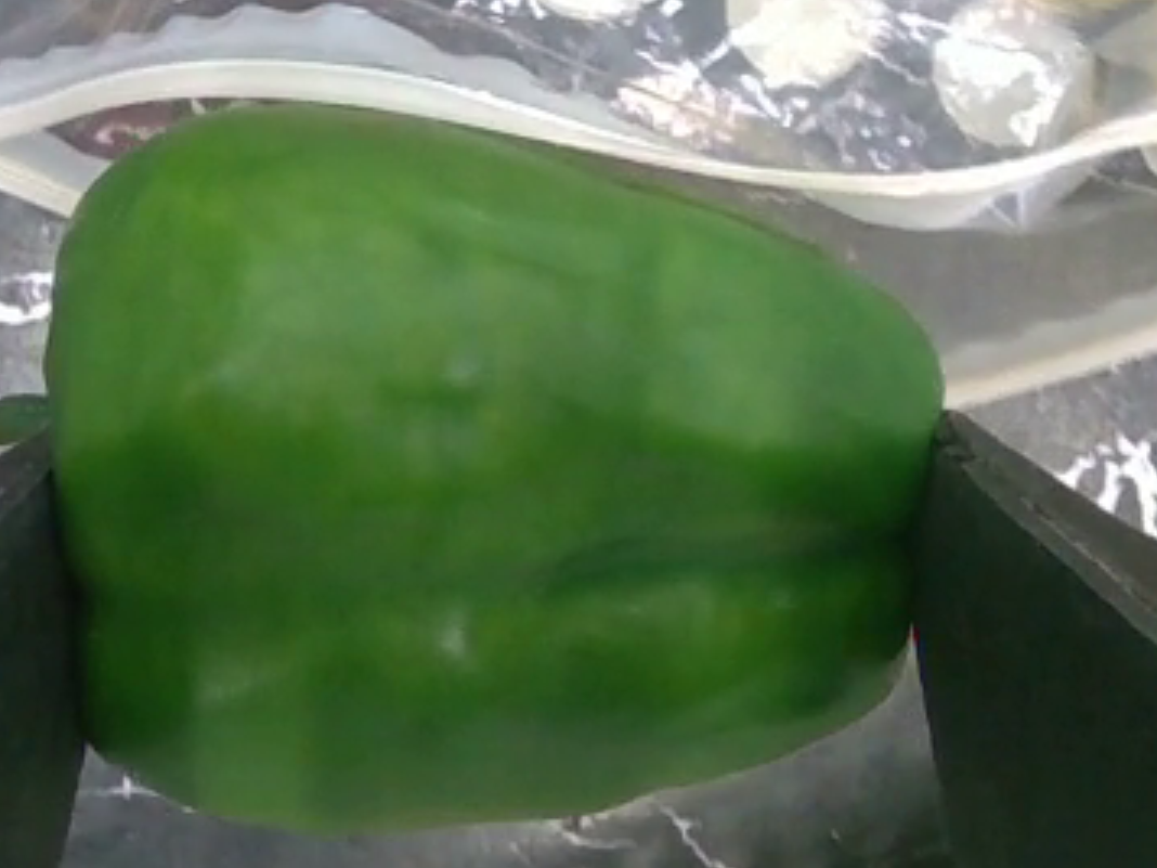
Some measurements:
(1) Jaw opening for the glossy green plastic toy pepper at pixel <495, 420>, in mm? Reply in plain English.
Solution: The glossy green plastic toy pepper at pixel <495, 420> measures 79 mm across.
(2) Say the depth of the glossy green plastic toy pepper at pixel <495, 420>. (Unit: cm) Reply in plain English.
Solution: Seen from the camera, the glossy green plastic toy pepper at pixel <495, 420> lies at a depth of 11.8 cm.
